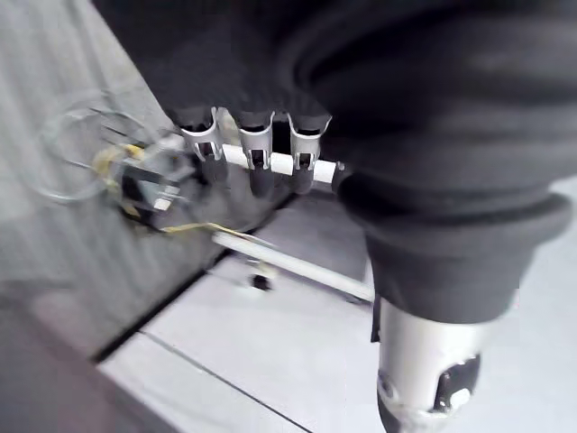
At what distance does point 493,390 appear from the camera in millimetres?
657

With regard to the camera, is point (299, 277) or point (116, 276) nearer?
point (116, 276)

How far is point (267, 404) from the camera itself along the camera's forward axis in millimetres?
632

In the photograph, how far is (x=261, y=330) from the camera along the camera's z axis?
78.1 cm

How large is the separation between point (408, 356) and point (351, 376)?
73.0 centimetres

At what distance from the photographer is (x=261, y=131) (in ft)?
0.439

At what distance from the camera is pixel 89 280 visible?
669 millimetres

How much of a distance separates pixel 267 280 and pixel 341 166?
868 millimetres

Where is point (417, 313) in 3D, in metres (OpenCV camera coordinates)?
(0.031, 0.022, 0.069)

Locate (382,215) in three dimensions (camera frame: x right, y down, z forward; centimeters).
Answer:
(1.9, -0.2, 5.9)

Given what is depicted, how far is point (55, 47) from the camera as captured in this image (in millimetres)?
490

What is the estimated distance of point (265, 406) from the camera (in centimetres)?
63.1

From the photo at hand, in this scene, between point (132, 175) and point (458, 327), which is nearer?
point (458, 327)

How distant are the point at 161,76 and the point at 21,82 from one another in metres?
0.637

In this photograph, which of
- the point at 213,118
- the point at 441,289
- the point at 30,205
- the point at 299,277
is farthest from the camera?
the point at 299,277

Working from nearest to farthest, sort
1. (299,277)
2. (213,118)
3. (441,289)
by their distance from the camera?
(441,289), (213,118), (299,277)

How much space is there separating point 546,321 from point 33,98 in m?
1.386

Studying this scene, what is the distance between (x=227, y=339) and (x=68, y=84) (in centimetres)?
68.9

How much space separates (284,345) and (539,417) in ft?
2.044

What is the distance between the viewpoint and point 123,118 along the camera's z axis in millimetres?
630

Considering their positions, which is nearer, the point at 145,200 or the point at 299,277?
the point at 145,200

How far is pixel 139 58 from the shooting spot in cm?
6.1

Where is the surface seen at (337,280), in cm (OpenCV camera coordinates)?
(13.7, 17.5, 85.1)
